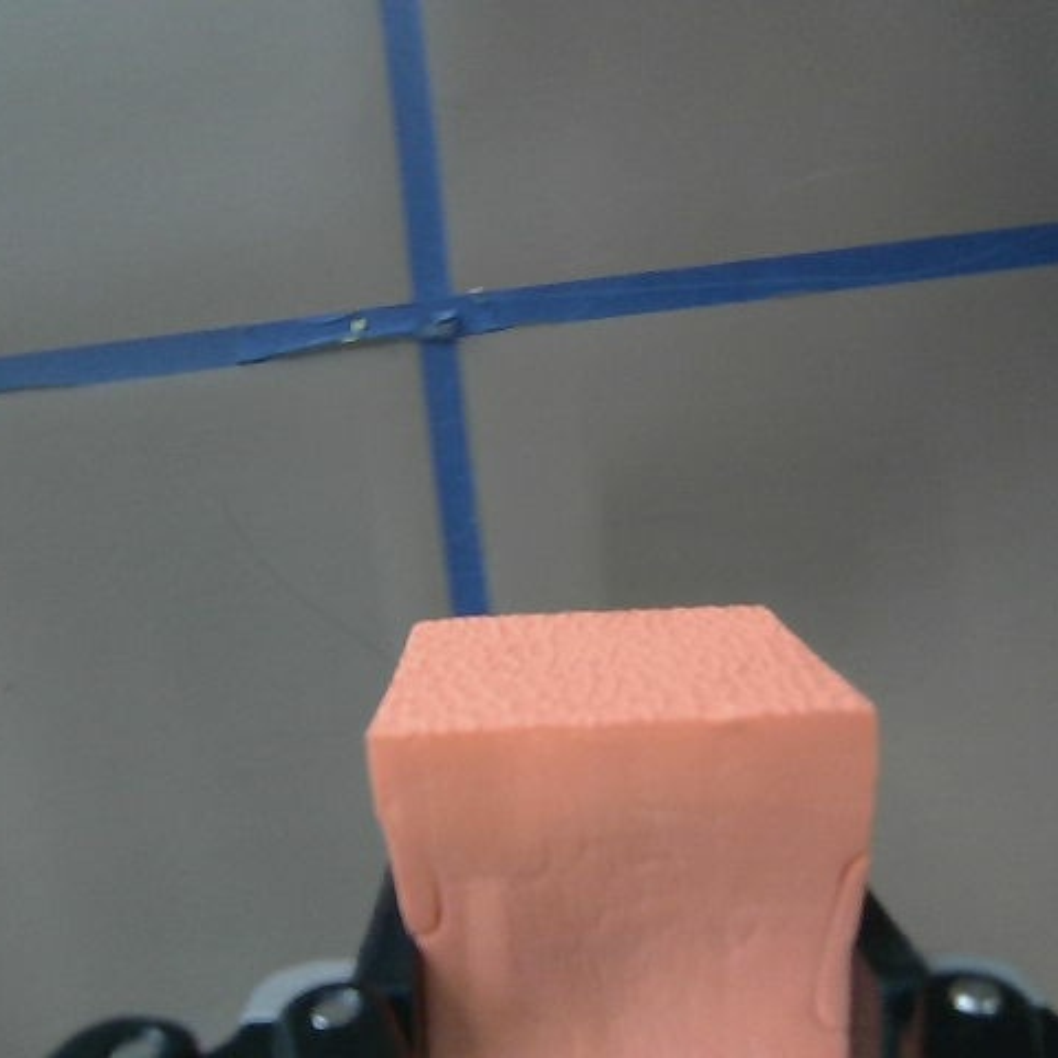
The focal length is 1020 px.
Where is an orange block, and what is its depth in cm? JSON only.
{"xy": [627, 799], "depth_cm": 12.2}
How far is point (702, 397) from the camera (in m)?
0.245
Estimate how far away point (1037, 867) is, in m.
0.247
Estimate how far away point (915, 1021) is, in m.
0.106
